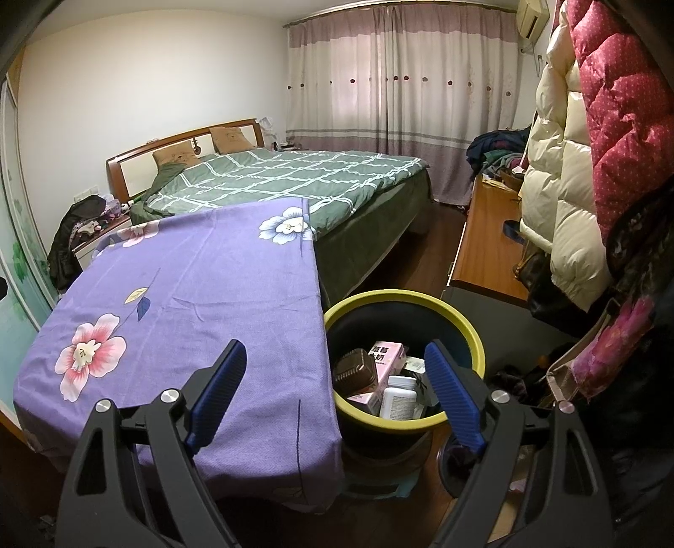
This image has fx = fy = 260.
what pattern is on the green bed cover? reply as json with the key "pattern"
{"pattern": "white grid lines"}
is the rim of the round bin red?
no, it's yellow
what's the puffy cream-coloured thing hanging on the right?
a padded jacket
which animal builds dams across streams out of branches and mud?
a beaver
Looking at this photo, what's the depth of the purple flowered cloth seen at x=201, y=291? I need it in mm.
351
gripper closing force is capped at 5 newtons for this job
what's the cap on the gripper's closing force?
the closing force is capped at 5 newtons.
